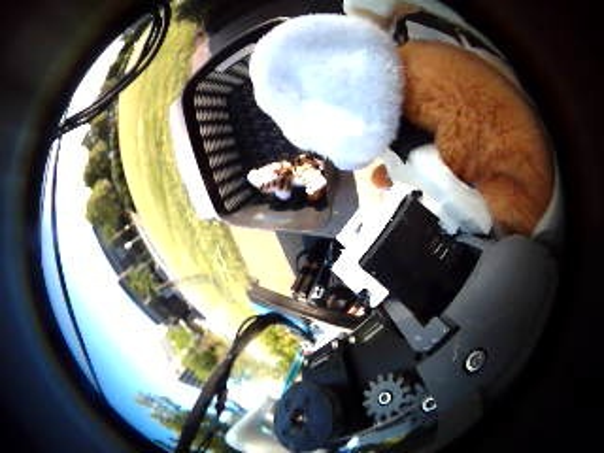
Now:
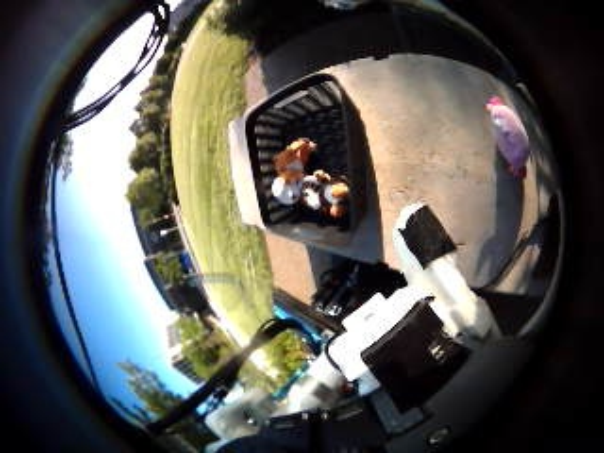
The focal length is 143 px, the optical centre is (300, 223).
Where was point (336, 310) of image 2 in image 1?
[319, 292]
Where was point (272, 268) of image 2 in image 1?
[244, 259]
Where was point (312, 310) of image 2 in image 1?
[294, 301]
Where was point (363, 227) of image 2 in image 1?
[336, 201]
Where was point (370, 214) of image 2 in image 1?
[343, 185]
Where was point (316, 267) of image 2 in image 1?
[289, 252]
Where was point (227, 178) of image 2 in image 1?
[178, 170]
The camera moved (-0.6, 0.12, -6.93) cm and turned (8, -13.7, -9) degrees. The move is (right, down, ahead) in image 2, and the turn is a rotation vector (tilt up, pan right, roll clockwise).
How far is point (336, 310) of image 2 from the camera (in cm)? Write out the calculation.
Same point in image 1: (319, 292)
Lens distortion: too large to triangulate
Depth ≈ 58.4 cm
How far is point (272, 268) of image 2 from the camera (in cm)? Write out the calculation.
Same point in image 1: (244, 259)
Lens distortion: small
Without the rotation = (244, 259) rotated by (-8, 13.7, 9) degrees = (273, 271)
Shift in y = 271 - 268 = 3 px, too small to triangulate
Depth ≈ 191.7 cm
